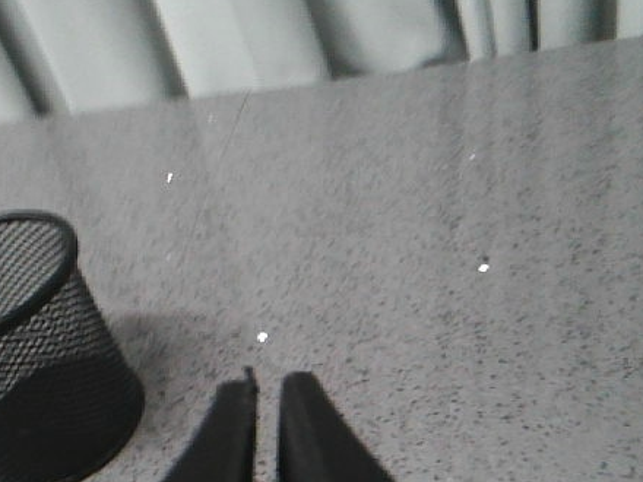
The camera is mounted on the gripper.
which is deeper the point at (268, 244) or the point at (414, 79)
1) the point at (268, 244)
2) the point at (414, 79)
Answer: 2
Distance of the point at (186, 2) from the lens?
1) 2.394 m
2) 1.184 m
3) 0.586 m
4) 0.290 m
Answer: 3
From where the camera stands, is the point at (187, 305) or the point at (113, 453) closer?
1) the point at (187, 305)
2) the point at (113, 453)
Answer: 2
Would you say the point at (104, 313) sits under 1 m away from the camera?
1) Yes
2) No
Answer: 1
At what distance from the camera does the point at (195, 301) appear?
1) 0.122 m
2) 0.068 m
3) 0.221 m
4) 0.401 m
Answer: 4
